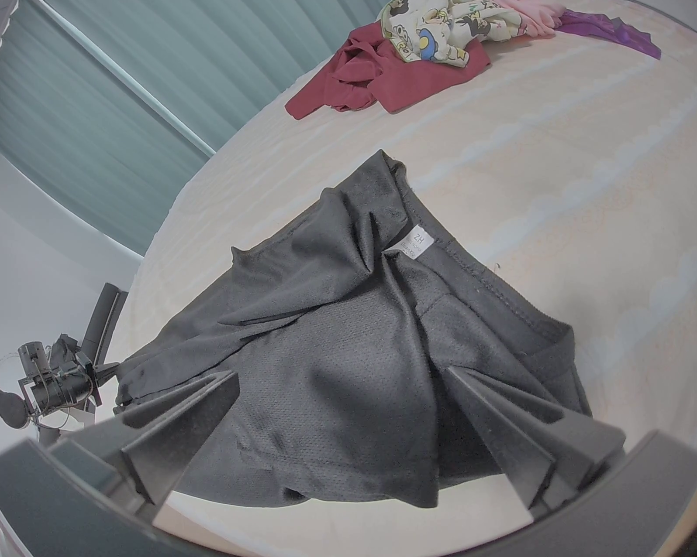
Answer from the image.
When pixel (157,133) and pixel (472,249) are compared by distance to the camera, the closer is pixel (472,249).
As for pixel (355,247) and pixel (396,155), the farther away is pixel (396,155).
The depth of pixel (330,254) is 0.154m.
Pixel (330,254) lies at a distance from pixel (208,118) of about 1.711m.
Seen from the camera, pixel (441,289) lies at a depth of 0.115m.
